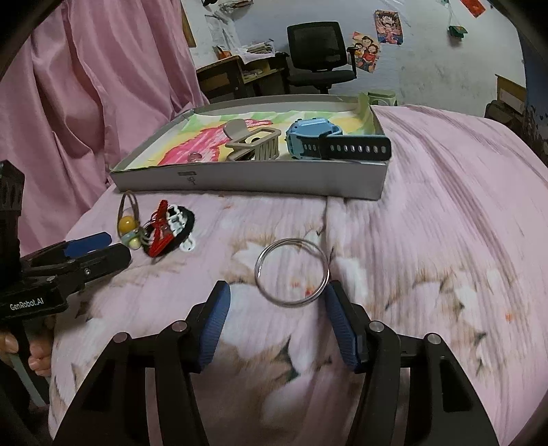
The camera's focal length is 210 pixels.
[INFO] range to point x=409, y=304: 9.2 cm
[INFO] measured depth of point x=381, y=203: 15.1 cm
[INFO] point x=179, y=106 camera range: 77.5 cm
[INFO] estimated depth of point x=332, y=166: 14.8 cm
[INFO] depth reading for point x=210, y=161: 24.9 cm
[INFO] point x=271, y=189 depth: 18.0 cm
[INFO] depth to point x=293, y=70: 144.1 cm
